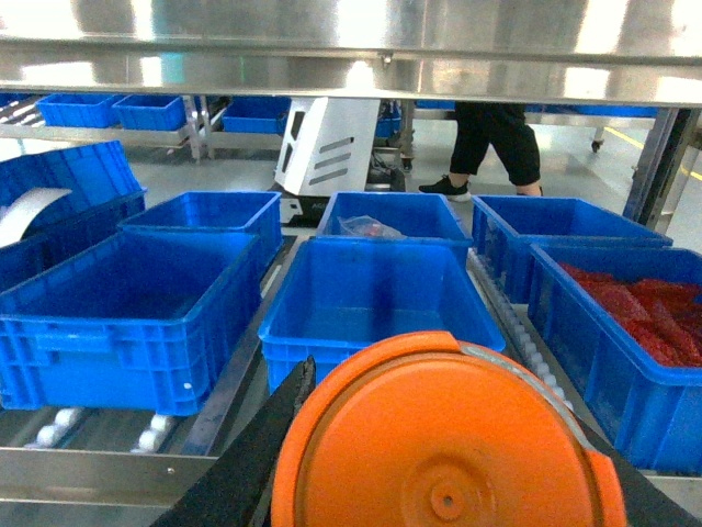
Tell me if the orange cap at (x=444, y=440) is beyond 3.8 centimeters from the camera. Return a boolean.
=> true
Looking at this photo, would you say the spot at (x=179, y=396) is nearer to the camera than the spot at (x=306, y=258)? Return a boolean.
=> true
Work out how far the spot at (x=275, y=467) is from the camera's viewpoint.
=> 6.4 centimeters
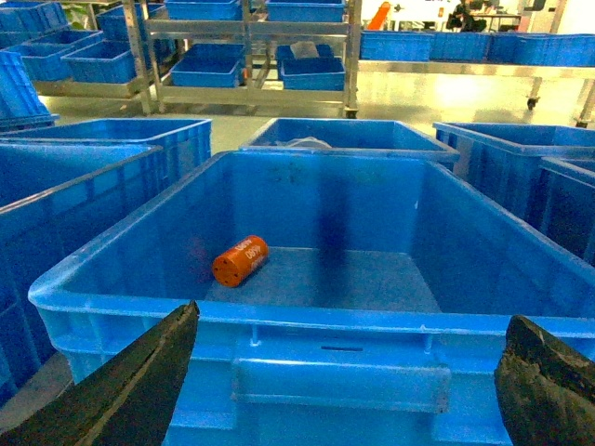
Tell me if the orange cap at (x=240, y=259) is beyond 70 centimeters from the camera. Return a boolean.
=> false
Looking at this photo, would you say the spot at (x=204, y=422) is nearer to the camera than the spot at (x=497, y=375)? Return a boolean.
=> false
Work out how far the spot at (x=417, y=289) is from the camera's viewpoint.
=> 50.5 centimeters
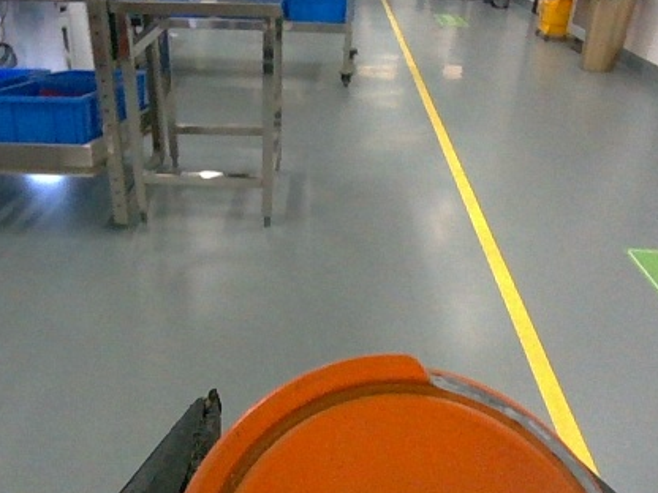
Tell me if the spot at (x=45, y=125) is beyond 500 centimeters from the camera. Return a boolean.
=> false
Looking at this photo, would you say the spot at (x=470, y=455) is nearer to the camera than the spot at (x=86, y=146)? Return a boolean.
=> true
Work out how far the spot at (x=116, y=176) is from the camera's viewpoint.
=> 220.6 centimeters
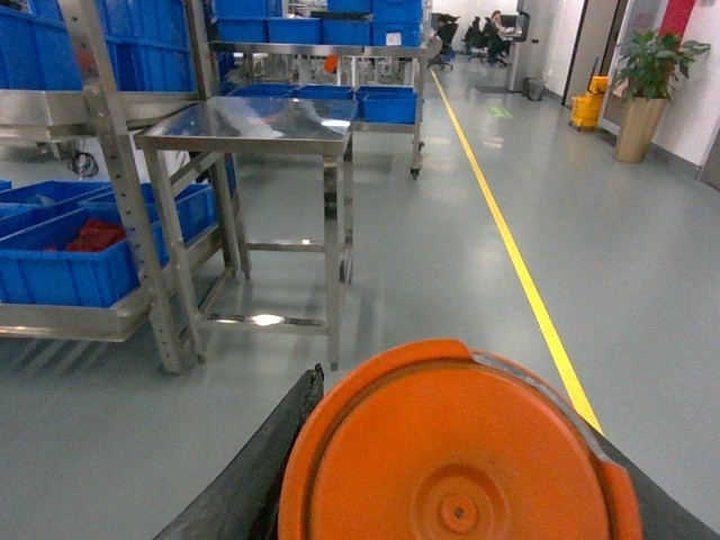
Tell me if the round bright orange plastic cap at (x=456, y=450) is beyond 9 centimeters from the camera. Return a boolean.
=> false
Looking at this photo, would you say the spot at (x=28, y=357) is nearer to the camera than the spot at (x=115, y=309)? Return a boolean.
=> false
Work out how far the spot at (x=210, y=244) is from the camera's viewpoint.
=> 188.4 centimeters
